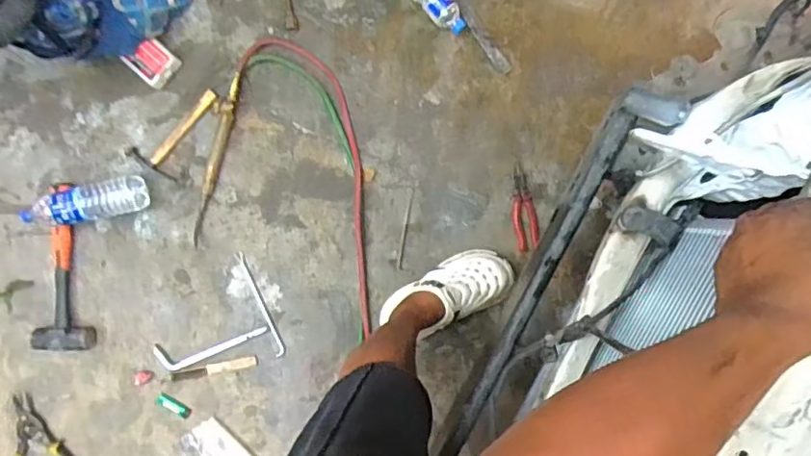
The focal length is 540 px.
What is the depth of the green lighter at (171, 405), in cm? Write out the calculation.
Opposite edges: (158, 396), (189, 415)
Real span across the view ≈ 8.5 cm
Apparent span = sqrt((189 - 158)^2 + (415 - 396)^2) = 36 px
Depth = focal length * real span / apparent span = 540 * 8.5 / 36 = 127.5 cm
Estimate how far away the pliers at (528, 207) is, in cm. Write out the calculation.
Opposite edges: (514, 166), (529, 249)
Real span across the view ≈ 18.7 cm
Apparent span = sqrt((529 - 514)^2 + (249 - 166)^2) = 84 px
Depth = focal length * real span / apparent span = 540 * 18.7 / 84 = 120.2 cm
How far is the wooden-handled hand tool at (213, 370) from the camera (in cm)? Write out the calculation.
Opposite edges: (169, 378), (257, 360)
Real span across the view ≈ 20.7 cm
Apparent span = sqrt((257 - 169)^2 + (378 - 360)^2) = 90 px
Depth = focal length * real span / apparent span = 540 * 20.7 / 90 = 124.2 cm
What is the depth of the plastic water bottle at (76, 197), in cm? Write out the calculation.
Opposite edges: (19, 216), (149, 189)
Real span across the view ≈ 29.6 cm
Apparent span = sqrt((149 - 19)^2 + (216 - 189)^2) = 133 px
Depth = focal length * real span / apparent span = 540 * 29.6 / 133 = 120.2 cm
